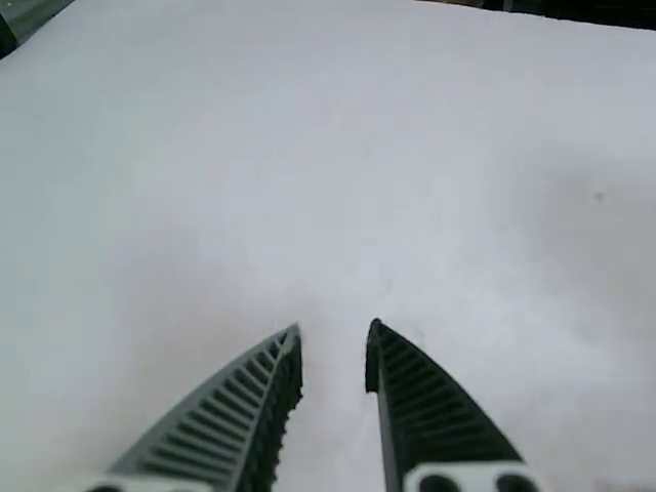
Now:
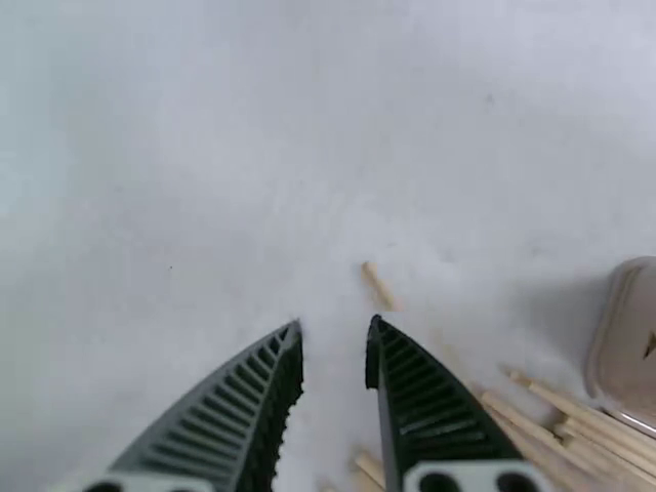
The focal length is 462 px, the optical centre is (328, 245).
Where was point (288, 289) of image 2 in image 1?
hidden
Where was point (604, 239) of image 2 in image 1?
out of view
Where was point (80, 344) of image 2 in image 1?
hidden
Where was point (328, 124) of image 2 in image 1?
[442, 218]
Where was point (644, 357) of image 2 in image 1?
out of view
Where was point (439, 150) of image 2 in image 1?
[557, 240]
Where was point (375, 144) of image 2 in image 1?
[491, 234]
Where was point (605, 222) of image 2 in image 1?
out of view
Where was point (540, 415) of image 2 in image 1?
out of view
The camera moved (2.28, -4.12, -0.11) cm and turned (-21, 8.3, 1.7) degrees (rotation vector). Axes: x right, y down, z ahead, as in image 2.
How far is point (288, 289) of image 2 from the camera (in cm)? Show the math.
Match in image 1: hidden, so can't triangulate
Estimated depth: about 19.8 cm
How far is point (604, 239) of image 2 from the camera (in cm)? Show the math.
Match in image 1: out of view, so can't triangulate
Estimated depth: about 20.8 cm
